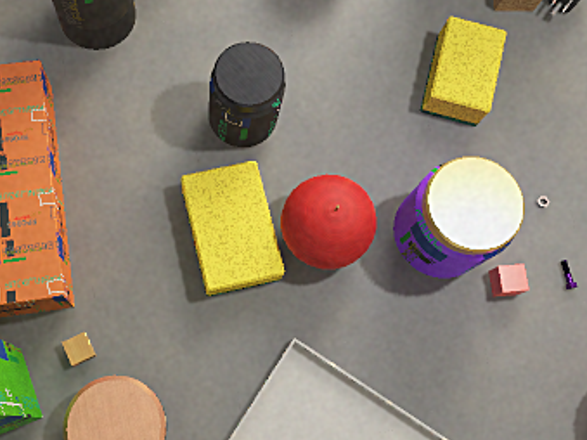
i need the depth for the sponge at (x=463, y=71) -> 745 mm
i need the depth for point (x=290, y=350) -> 693 mm
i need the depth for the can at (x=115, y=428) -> 626 mm
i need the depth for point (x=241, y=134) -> 702 mm
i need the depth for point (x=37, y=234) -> 634 mm
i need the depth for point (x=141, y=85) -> 744 mm
